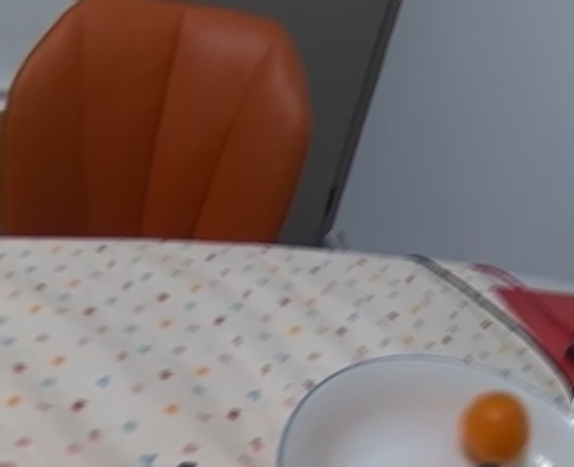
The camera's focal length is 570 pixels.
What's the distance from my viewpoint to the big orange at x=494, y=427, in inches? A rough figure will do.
11

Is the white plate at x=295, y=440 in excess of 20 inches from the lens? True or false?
false

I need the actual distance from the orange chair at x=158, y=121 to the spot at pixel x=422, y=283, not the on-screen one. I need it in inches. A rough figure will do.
23

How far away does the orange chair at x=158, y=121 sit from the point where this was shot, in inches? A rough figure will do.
36

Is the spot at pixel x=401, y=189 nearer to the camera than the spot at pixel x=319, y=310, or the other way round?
spot at pixel x=319, y=310

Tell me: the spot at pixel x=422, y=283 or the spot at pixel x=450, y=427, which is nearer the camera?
spot at pixel x=450, y=427

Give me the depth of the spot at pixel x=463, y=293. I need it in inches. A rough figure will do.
20

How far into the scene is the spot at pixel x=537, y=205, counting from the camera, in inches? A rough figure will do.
45

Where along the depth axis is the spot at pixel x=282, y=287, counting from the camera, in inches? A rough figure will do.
17

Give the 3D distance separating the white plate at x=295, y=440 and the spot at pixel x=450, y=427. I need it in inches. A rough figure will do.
4

